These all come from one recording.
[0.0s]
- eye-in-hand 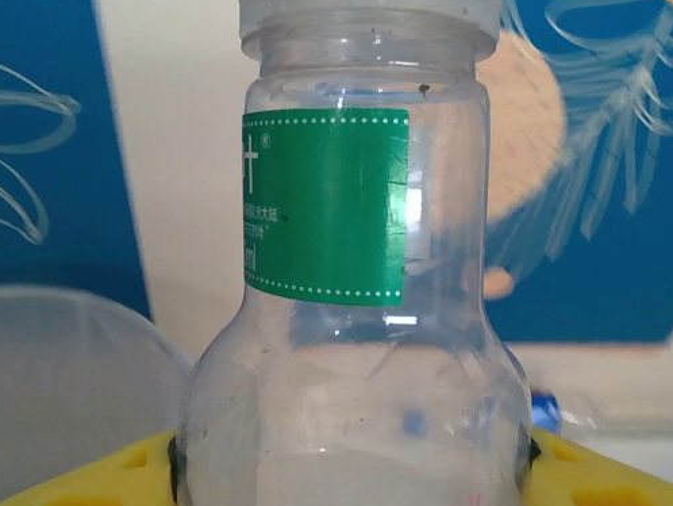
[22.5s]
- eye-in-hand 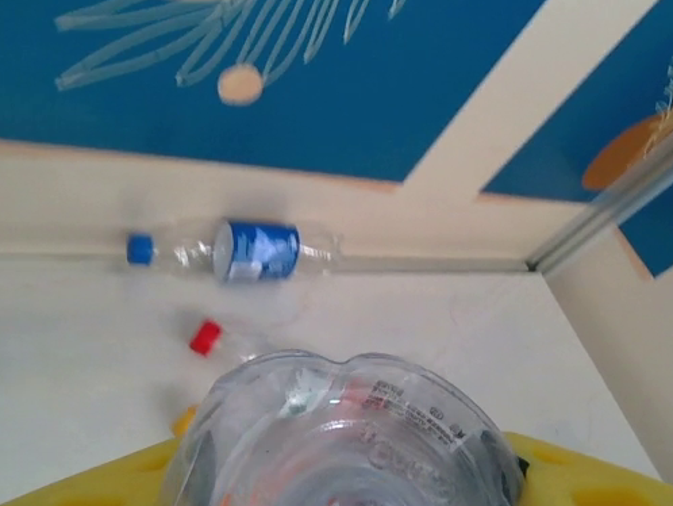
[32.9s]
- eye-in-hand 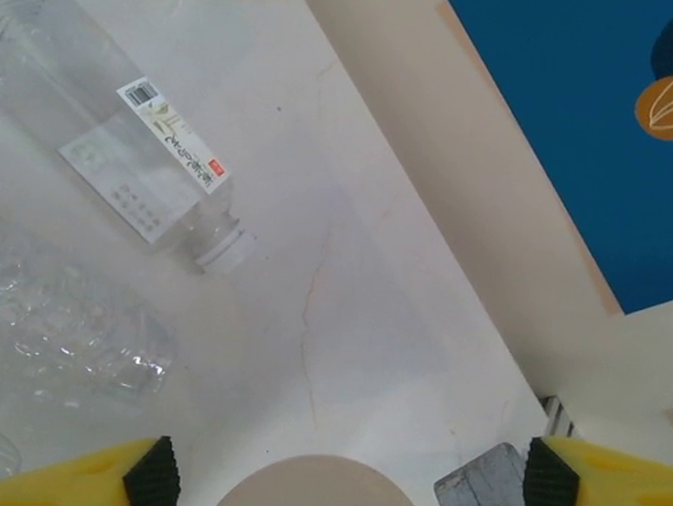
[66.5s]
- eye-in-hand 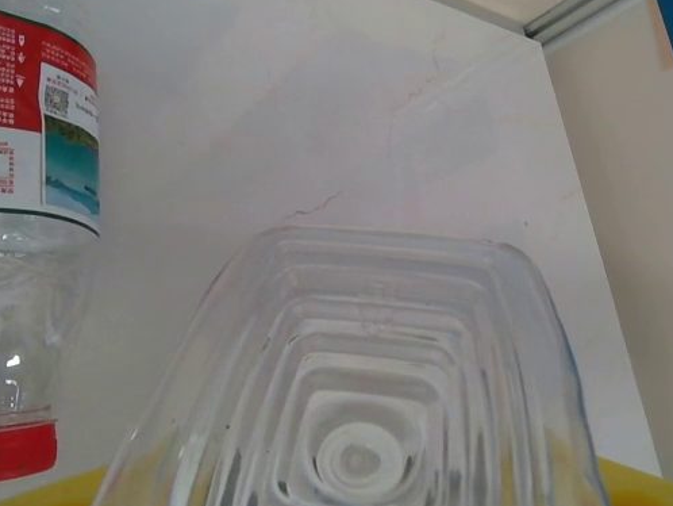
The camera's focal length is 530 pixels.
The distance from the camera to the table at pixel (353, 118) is 431mm.
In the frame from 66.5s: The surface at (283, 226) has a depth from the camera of 358mm.
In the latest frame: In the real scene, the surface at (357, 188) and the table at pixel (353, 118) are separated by 61mm, point to point.
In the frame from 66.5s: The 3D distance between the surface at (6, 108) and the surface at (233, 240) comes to 144mm.
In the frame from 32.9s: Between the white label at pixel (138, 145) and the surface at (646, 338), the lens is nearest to the white label at pixel (138, 145).
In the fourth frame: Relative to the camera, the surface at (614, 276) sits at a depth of 686mm.
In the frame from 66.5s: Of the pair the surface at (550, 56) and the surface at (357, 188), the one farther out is the surface at (550, 56).
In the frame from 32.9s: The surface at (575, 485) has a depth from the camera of 73mm.
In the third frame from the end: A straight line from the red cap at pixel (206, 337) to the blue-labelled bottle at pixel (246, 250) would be 105mm long.
